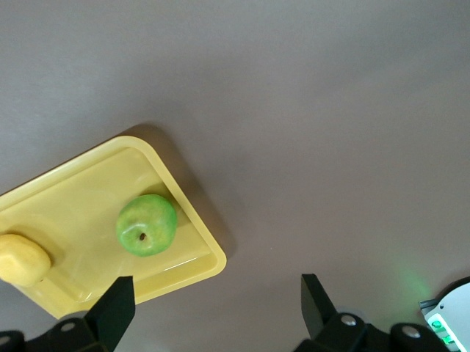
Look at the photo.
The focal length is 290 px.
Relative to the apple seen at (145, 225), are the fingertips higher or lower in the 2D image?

Lower.

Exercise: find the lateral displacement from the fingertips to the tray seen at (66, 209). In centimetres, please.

left by 23.9

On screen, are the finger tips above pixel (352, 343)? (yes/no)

Yes.

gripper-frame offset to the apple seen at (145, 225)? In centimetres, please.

left by 10.2 / down by 2.4 / forward by 19.4

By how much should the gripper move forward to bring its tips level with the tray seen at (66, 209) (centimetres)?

25.7

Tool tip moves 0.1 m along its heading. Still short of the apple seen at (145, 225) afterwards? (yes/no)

Yes.

